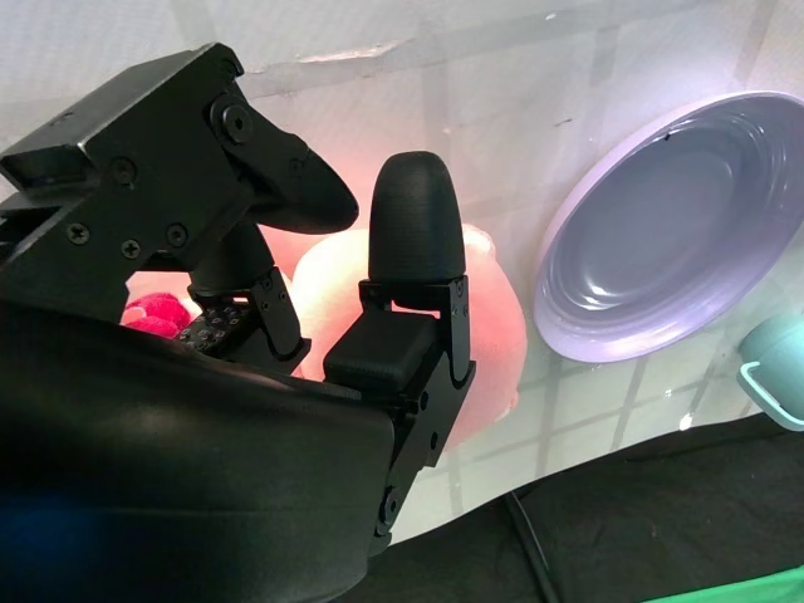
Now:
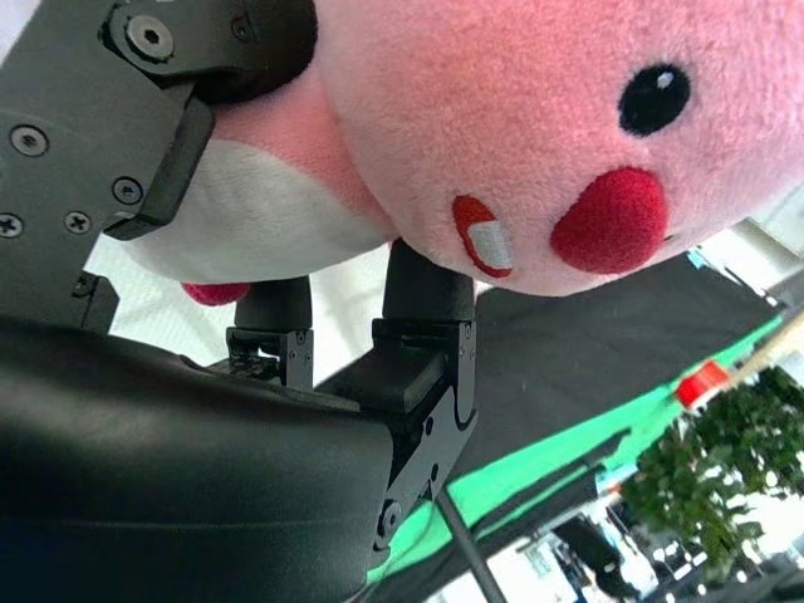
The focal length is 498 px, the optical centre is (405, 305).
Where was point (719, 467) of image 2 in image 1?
out of view
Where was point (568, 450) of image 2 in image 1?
out of view
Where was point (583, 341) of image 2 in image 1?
[716, 497]
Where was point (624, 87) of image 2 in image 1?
out of view
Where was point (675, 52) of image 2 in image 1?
out of view
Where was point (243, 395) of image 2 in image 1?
on the gripper
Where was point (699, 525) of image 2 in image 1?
out of view
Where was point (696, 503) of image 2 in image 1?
out of view
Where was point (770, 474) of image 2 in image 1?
out of view
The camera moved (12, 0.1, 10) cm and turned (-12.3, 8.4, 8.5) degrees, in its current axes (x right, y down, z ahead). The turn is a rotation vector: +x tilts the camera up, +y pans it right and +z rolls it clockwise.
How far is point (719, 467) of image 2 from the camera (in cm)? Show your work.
Same point in image 1: out of view, so can't triangulate
Depth ≈ 265.7 cm
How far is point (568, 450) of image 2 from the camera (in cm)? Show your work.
Same point in image 1: out of view, so can't triangulate
Depth ≈ 83.8 cm
